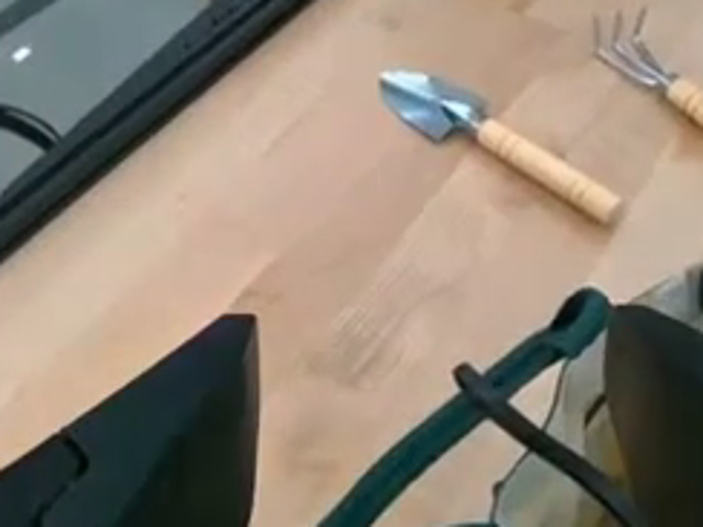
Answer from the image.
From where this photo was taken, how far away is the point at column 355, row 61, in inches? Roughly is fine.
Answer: 23 in
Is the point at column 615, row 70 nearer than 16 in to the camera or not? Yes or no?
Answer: no
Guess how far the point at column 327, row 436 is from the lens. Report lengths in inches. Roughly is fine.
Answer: 17 in
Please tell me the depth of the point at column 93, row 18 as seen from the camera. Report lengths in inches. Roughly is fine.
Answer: 77 in
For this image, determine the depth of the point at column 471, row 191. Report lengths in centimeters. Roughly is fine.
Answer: 52 cm
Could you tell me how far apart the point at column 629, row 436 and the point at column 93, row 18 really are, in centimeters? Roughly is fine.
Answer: 203 cm
